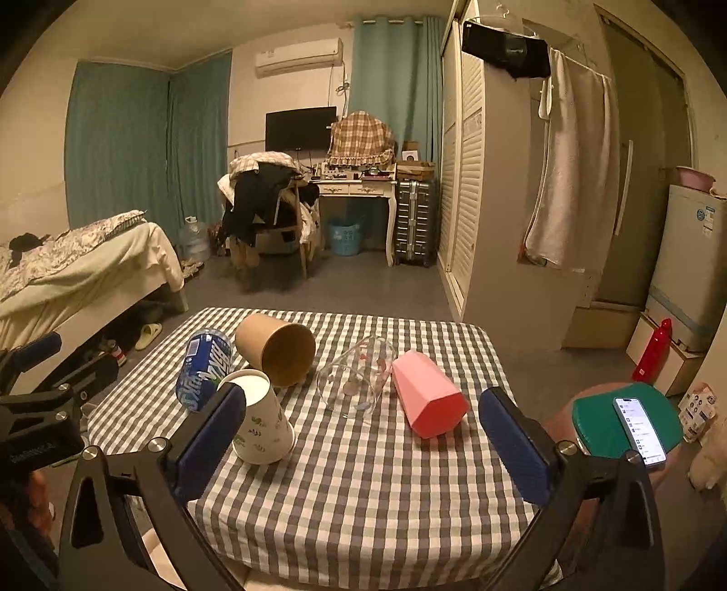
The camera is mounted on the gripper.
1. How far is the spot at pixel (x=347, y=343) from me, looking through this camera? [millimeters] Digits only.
439
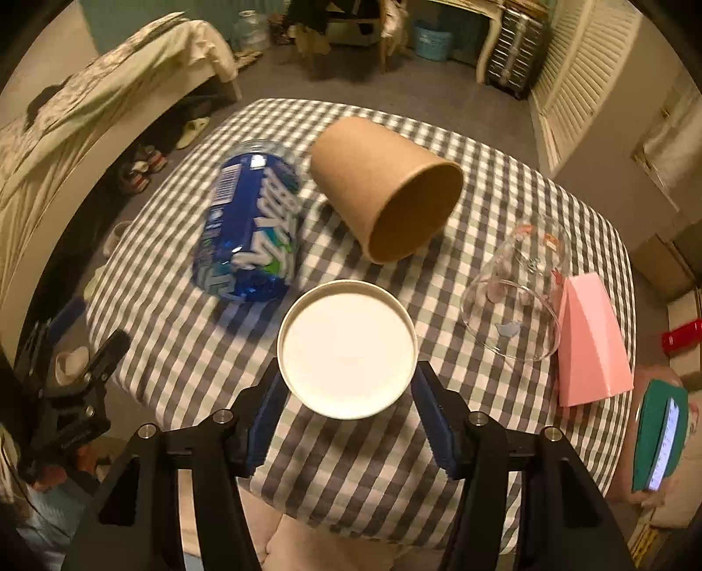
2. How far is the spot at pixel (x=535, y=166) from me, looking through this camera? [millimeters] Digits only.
986
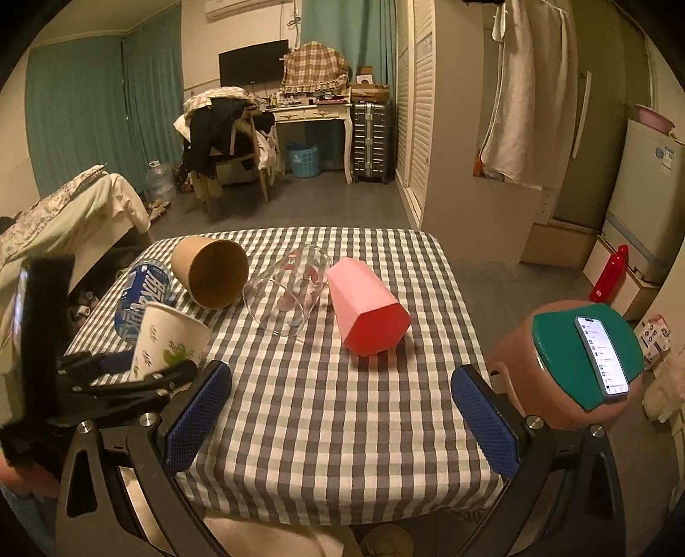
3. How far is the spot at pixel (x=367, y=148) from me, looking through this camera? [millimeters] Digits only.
1940
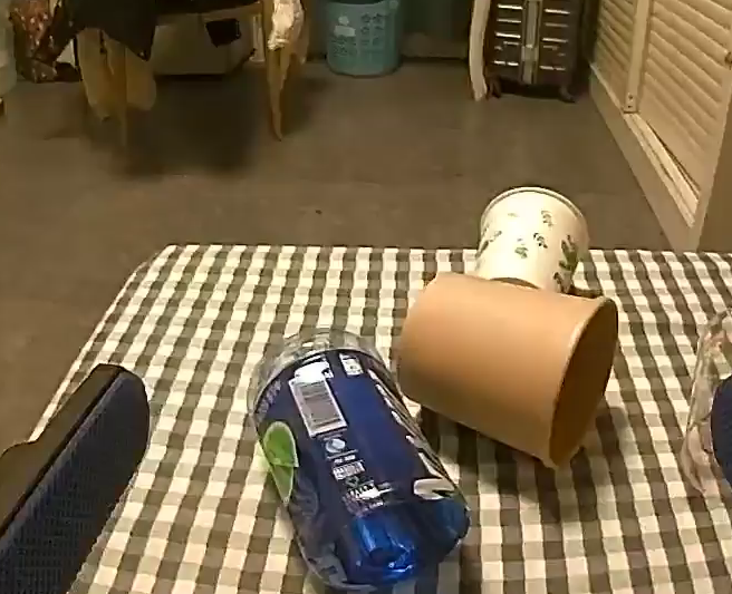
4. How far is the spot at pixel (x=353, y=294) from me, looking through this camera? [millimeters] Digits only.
459
